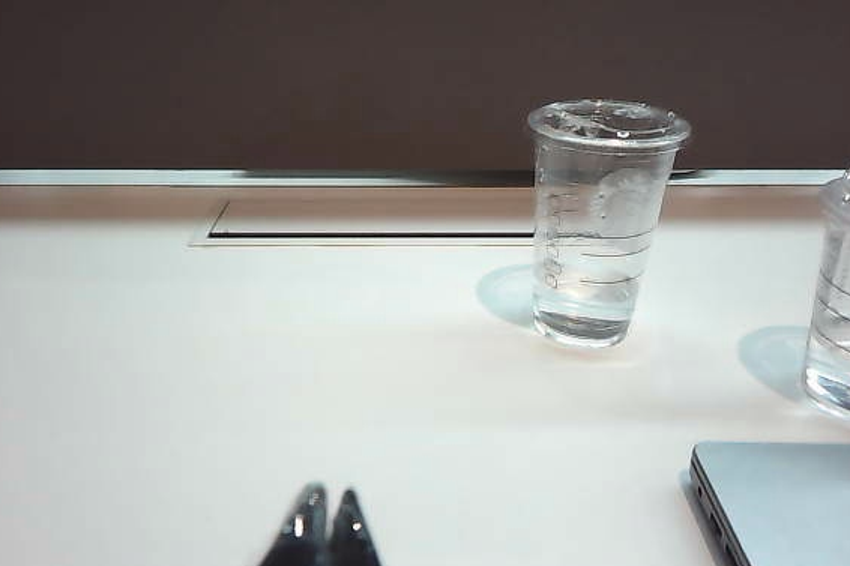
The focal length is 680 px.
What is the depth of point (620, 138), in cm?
39.9
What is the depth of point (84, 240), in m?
0.604
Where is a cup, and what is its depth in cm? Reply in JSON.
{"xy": [604, 150], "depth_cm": 39.9}
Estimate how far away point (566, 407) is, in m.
0.396
